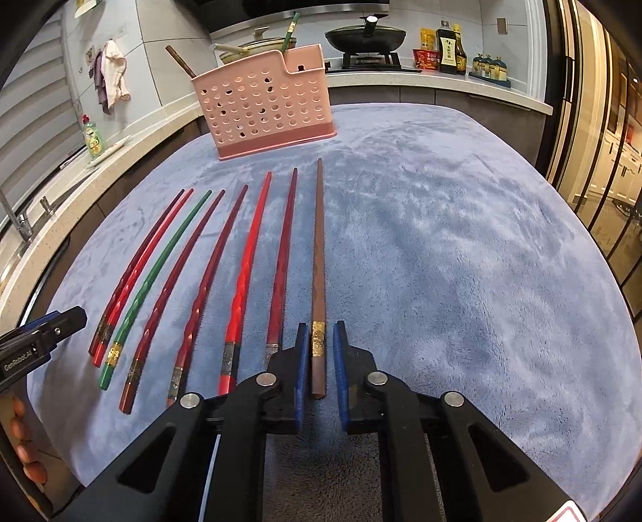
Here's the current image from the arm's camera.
### At what distance from the camera does the brown chopstick near <318, 261> appear? Tell me briefly.
About 6.3 in.

### How far is the surface at <431, 307> from where the picture was taken? Tell me briefly.
5.0 in, roughly.

### The brown chopstick near <318, 261> is how far from the worktop near <441, 241>? Tell me briefly.
approx 3.4 in

### What's the as-the-crow-flies distance from the surface at <144, 111> to the pink perforated holder near <265, 109>? Tell me briefly.
Straight line: 31.1 in.

### checking depth order, the worktop near <441, 241> or the green chopstick near <157, 264> nearer the camera? Tell me briefly.
The worktop, it seems.

